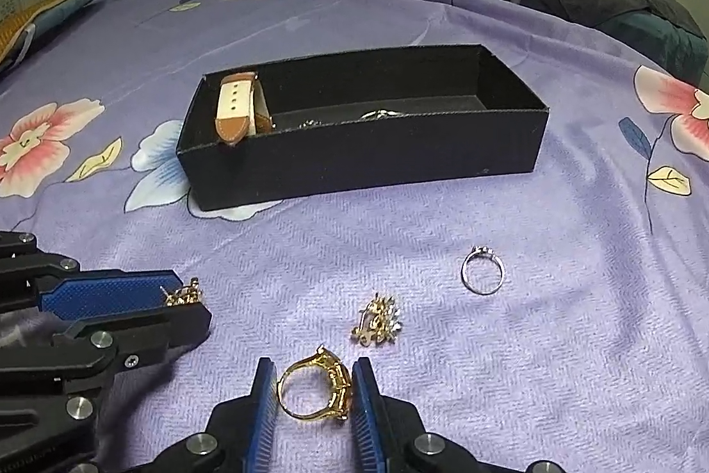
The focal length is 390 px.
To centre the black box at column 467, row 118, which direction would be productive to pan, left or right? Return JSON. Answer: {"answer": "right"}
If this photo were cropped to just its left half, would most of the black box at column 467, row 118 survive the crop? Return JSON. Answer: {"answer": "no"}
